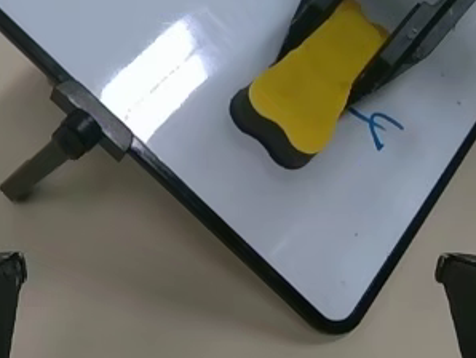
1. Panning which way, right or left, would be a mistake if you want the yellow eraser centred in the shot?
Left.
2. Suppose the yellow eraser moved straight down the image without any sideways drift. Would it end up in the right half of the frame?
Yes.
